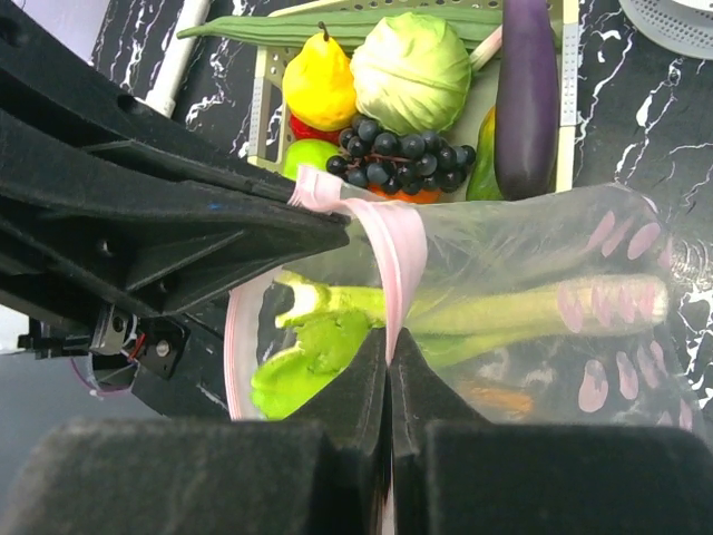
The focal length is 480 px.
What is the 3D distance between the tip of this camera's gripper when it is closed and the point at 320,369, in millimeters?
50

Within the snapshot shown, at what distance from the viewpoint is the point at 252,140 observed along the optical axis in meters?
0.476

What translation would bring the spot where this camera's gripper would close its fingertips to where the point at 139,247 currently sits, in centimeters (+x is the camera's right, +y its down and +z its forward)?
(-8.6, -2.7, 2.8)

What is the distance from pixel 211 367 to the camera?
1.920ft

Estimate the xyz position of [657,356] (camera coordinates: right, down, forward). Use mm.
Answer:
(238, 70, 360)

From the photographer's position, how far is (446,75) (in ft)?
1.219

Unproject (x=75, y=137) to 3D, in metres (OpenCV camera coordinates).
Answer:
(-0.082, -0.038, 0.148)

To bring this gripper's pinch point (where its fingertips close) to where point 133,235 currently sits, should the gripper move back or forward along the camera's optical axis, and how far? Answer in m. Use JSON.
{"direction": "forward", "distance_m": 0.023}

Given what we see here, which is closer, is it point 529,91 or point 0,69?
point 0,69

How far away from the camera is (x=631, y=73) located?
1.300 feet

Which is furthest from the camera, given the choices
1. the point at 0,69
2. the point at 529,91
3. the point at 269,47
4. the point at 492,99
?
the point at 269,47

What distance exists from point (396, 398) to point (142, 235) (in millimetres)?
120

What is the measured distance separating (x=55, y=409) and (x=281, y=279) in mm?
683

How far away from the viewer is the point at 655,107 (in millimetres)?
385

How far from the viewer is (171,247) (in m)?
0.175

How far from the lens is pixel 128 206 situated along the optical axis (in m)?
0.144

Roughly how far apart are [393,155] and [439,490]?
37.6 centimetres

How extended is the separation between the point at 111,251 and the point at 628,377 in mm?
357

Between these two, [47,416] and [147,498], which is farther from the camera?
[47,416]

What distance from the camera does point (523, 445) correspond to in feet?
0.106

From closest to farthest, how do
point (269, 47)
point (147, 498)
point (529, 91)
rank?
point (147, 498), point (529, 91), point (269, 47)

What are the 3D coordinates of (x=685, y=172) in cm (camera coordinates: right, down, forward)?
(26.7, -7.8, 36.9)

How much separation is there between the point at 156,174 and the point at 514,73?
28.0cm

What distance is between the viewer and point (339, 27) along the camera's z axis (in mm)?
444

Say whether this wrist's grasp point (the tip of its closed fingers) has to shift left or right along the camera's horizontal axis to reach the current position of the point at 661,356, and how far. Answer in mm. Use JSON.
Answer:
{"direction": "right", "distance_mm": 230}

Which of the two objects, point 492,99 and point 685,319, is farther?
point 492,99

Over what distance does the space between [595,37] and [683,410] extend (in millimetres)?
325
